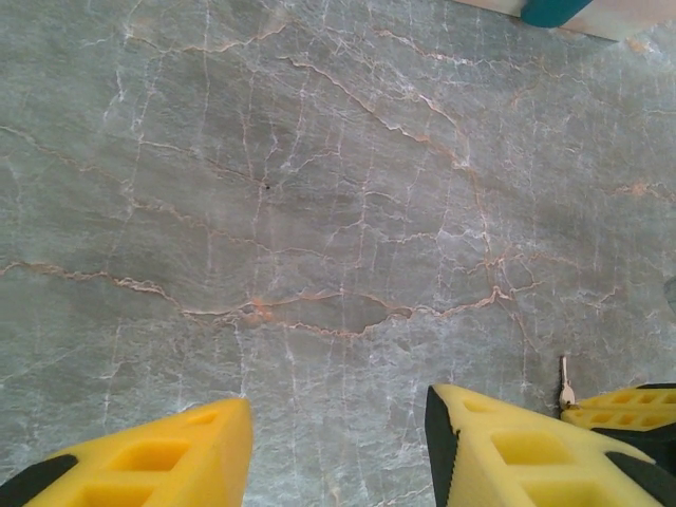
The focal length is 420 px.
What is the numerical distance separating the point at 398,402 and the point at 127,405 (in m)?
0.11

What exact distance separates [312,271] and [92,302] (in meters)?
0.08

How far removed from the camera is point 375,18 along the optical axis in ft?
0.61

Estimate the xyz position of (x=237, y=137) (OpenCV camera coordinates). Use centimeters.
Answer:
(-3.6, -4.4, 15.5)

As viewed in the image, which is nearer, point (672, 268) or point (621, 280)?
point (621, 280)

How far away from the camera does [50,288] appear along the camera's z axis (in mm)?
126

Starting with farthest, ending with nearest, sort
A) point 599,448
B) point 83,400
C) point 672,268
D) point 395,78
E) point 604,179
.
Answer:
point 672,268, point 604,179, point 395,78, point 83,400, point 599,448

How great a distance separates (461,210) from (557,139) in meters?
0.09

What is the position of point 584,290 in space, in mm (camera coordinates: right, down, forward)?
(150, 22, 246)

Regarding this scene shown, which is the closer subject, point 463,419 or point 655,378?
point 463,419

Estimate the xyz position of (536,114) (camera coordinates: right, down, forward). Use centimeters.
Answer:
(11.5, -7.9, 23.3)

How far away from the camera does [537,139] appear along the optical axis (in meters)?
0.23

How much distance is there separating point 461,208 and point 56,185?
0.17 metres

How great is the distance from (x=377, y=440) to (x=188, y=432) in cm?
12.4

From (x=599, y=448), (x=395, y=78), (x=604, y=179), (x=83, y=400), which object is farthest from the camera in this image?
(x=604, y=179)

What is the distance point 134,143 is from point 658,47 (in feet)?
1.18

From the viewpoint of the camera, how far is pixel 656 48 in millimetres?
296

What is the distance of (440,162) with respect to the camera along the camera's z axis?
199mm

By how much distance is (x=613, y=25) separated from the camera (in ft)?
0.82

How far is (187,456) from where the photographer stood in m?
0.06

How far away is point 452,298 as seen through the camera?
0.651ft

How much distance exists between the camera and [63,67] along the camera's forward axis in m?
0.13
